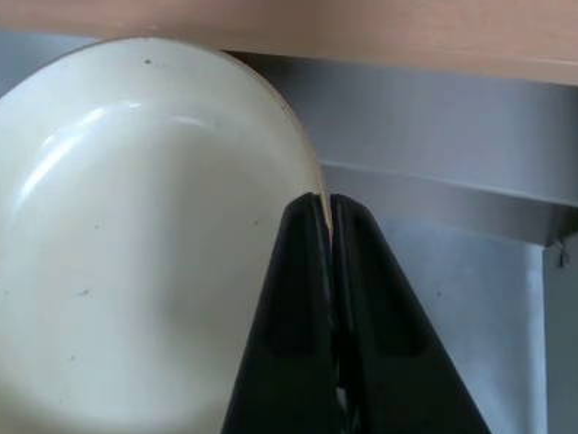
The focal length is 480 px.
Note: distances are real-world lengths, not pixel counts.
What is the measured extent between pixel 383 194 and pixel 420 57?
630 millimetres

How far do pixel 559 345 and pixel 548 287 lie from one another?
0.312ft

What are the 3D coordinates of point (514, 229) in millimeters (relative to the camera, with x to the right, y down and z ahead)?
(355, 20, 748)

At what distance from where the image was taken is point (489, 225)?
29.89 inches

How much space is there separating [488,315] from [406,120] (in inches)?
17.94

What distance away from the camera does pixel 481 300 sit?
84.7 centimetres

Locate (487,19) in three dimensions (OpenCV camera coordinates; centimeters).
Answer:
(8.2, -8.1, 19.6)

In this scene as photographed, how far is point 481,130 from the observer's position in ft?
1.76

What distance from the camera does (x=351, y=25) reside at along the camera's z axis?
21.0 centimetres

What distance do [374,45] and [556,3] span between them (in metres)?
0.07

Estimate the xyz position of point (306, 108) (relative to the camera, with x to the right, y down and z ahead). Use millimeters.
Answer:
(22, -135, 598)

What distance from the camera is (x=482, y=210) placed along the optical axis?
76.3cm

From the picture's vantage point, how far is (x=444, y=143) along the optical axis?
54.5 cm

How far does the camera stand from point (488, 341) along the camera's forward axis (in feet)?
2.75

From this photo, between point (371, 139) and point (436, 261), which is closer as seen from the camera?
point (371, 139)

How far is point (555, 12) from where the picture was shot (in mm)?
191

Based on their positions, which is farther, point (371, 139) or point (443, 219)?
point (443, 219)

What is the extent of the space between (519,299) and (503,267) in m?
0.06

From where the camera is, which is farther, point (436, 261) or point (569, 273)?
point (436, 261)

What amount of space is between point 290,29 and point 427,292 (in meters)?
0.74

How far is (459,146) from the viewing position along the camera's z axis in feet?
1.77
